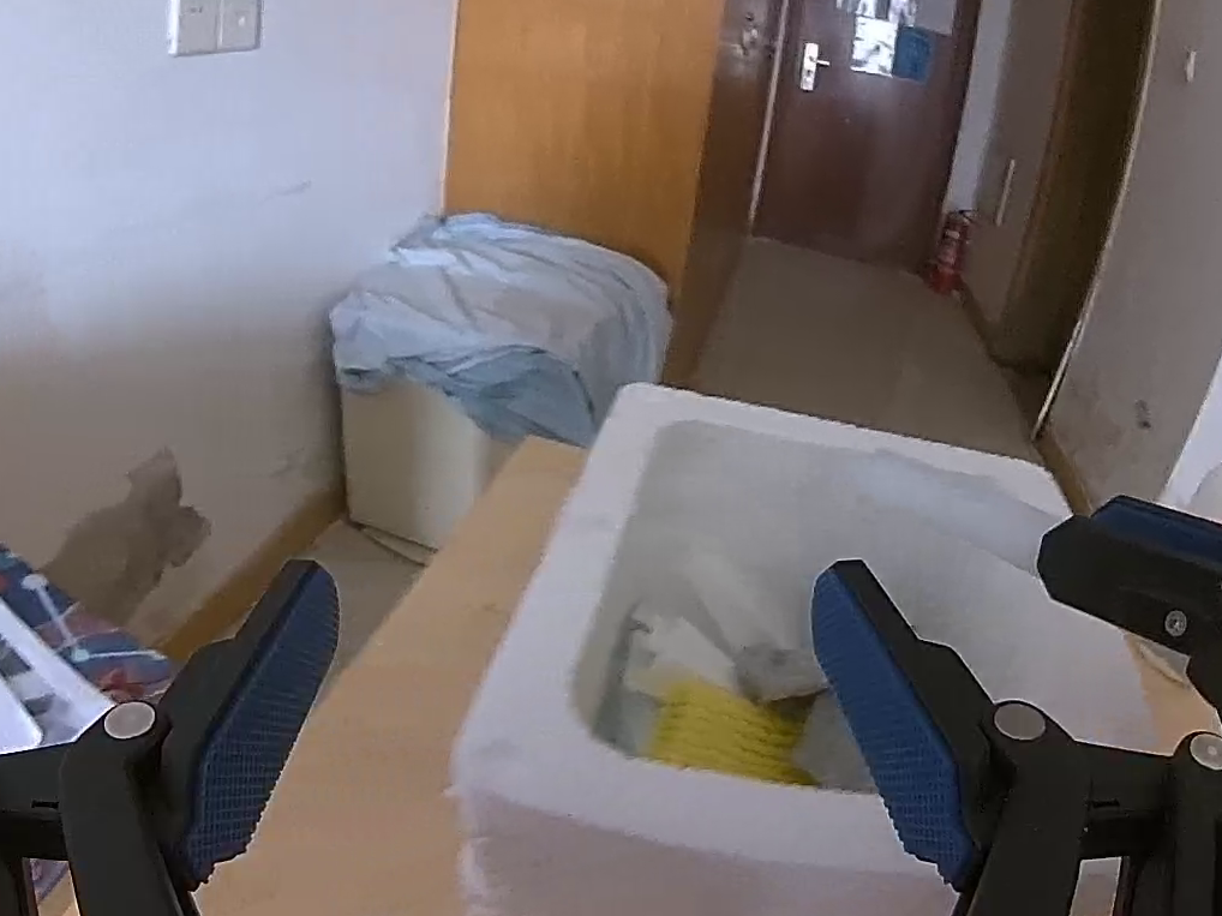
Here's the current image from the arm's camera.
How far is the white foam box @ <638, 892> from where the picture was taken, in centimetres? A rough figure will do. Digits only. 12
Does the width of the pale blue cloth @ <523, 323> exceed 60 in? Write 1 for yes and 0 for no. 0
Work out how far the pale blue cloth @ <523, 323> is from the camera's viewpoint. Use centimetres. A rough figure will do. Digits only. 131
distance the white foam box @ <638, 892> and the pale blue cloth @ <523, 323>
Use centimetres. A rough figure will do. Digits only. 121
